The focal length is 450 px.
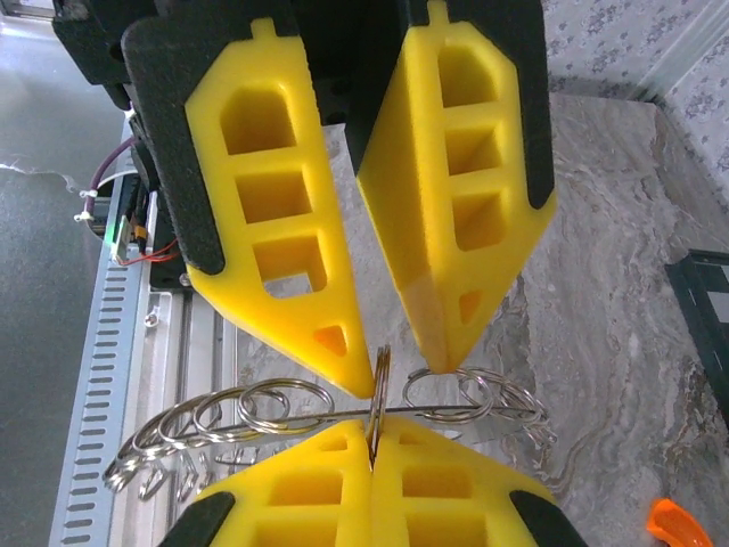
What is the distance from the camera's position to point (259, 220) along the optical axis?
0.277ft

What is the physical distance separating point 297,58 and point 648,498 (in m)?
0.528

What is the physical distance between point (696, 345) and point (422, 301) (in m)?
0.592

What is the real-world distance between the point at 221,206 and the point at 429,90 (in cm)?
4.1

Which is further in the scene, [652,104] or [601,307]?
[652,104]

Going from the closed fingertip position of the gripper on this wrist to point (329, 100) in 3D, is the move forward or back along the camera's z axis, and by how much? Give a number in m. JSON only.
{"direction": "forward", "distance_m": 0.027}

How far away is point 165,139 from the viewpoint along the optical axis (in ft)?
0.224

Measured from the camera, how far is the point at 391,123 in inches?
3.54

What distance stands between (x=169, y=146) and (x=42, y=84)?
0.604 metres

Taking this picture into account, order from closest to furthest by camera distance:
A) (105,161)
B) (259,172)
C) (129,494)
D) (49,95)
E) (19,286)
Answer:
1. (259,172)
2. (129,494)
3. (19,286)
4. (105,161)
5. (49,95)

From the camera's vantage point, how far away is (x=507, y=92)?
8.0 centimetres

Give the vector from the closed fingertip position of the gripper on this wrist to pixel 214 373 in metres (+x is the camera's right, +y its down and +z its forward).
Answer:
(-0.139, 0.055, 0.312)

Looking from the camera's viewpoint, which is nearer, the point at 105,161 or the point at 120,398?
the point at 120,398

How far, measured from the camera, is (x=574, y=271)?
1.810ft

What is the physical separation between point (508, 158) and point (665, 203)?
0.714 metres

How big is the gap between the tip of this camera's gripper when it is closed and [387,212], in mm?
51

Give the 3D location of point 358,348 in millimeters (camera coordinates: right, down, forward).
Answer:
(-1, 13, 79)

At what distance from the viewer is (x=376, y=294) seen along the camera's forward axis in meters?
0.479

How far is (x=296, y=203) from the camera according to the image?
82 millimetres

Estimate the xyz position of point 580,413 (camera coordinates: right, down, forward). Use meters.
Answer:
(0.224, 0.145, 0.461)

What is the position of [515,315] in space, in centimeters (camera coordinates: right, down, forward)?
(16.9, 4.6, 50.3)

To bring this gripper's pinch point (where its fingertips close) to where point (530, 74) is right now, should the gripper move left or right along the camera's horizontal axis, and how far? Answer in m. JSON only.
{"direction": "right", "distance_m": 0.029}

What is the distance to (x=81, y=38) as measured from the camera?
3.56 inches

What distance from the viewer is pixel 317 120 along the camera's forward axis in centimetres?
7.4

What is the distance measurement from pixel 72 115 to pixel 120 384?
32.8cm

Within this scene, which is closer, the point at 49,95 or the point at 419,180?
the point at 419,180

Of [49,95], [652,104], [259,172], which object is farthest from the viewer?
[652,104]
